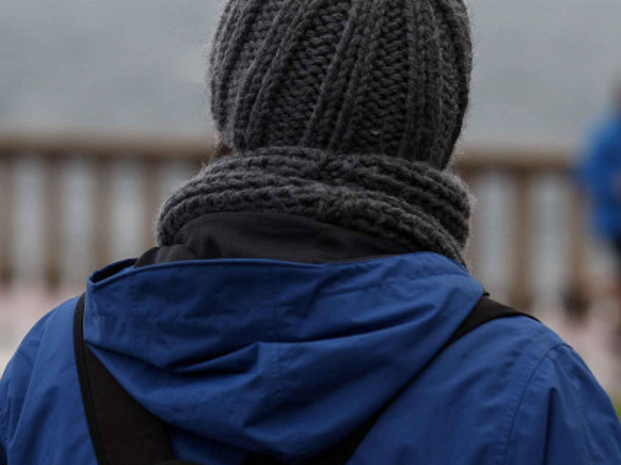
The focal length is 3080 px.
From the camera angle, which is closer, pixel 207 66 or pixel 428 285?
pixel 428 285

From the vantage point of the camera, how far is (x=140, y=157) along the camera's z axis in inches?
907

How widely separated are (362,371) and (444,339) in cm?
9

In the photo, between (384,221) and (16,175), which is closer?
(384,221)

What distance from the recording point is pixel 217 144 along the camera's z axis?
373 cm

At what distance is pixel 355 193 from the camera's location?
3305 mm

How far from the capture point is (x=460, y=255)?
3.54 metres

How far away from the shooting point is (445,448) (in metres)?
3.08

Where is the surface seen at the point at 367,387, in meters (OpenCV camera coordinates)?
(0.06, 0.16, 3.11)

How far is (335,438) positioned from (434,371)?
0.12 meters

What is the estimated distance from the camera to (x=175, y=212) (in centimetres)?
357

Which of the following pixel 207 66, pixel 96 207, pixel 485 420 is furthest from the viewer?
pixel 96 207

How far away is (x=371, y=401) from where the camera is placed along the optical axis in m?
3.11

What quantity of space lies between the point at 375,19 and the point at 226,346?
1.39 ft

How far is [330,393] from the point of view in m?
3.12

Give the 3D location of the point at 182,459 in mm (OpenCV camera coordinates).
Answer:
(-131, 233, 3156)

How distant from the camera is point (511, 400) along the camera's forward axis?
120 inches

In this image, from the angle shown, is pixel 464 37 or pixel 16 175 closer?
pixel 464 37

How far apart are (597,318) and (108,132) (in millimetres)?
3965

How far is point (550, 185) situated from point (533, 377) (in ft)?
64.7

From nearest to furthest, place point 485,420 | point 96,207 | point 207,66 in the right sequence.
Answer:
1. point 485,420
2. point 207,66
3. point 96,207

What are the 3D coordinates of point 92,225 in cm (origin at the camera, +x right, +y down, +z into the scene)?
(-169, -5, 2380)

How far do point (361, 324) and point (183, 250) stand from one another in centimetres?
35
